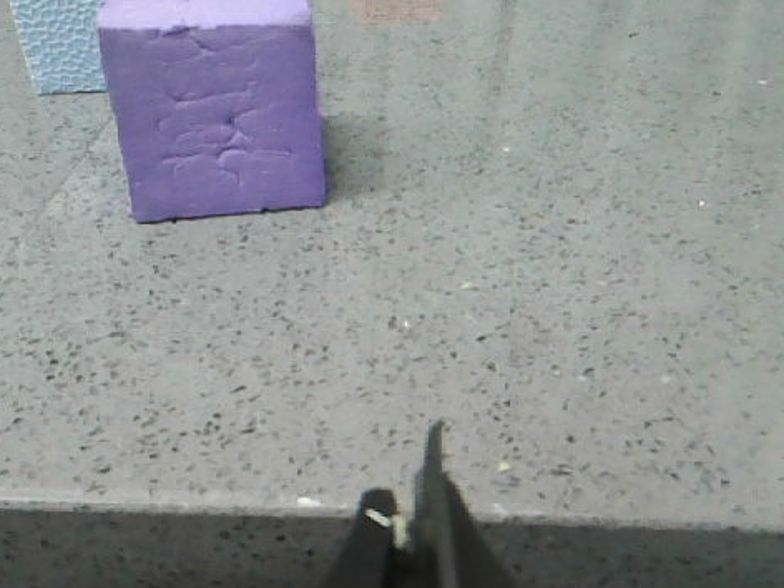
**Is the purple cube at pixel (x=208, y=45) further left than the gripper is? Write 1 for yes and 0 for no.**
1

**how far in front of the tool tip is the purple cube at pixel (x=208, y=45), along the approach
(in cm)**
Estimated 13.8 cm.

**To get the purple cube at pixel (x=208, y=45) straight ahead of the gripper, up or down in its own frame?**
Go up.

